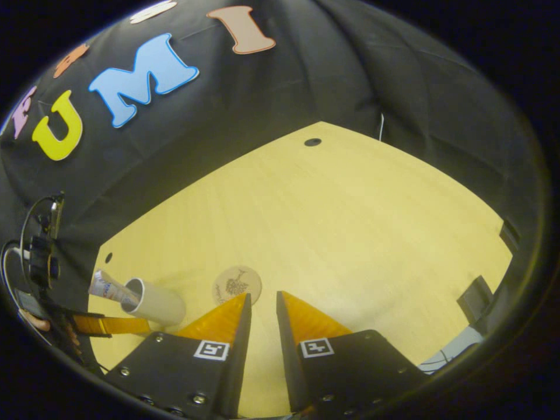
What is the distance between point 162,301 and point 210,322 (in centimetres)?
22.3

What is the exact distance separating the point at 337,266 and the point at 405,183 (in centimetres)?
24.6

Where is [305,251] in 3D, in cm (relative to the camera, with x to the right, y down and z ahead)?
(4.3, 7.5, 30.1)

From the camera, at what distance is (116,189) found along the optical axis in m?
0.549

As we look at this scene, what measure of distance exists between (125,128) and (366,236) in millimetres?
746

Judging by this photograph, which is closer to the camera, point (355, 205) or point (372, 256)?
point (372, 256)

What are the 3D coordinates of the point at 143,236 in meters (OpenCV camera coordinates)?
(-0.446, 0.089, 0.509)

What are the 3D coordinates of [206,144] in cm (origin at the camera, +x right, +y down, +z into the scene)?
(-24.0, -26.1, 59.0)

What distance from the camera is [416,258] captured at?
22.5 cm

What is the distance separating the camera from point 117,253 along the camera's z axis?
1.649ft

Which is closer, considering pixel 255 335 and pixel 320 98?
pixel 255 335

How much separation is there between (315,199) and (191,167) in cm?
48.0

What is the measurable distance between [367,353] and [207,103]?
679mm

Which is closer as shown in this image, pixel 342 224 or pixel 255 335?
pixel 255 335

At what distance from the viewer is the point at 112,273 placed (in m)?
0.420

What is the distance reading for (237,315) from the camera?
10.1 cm

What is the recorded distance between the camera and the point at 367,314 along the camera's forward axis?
7.74 inches

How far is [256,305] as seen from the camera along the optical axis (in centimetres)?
25.2

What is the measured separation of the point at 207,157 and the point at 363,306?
2.161 ft

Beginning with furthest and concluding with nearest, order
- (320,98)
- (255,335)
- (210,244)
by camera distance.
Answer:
(320,98) → (210,244) → (255,335)

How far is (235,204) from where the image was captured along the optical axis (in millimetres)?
460

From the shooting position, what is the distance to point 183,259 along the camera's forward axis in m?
0.371

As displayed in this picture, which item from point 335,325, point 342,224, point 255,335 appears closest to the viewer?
point 335,325
